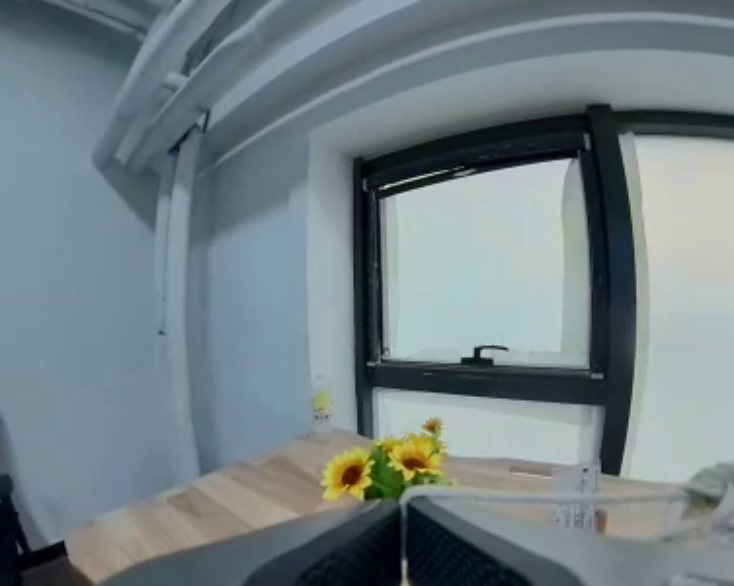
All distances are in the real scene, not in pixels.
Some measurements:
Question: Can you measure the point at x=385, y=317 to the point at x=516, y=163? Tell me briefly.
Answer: Estimated: 0.75 m.

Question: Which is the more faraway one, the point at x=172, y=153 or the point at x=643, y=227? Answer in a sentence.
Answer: That's the point at x=172, y=153.

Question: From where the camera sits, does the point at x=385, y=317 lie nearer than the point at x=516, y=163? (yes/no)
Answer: no

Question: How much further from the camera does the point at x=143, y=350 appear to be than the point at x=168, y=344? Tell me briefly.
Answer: About 0.20 m further away.

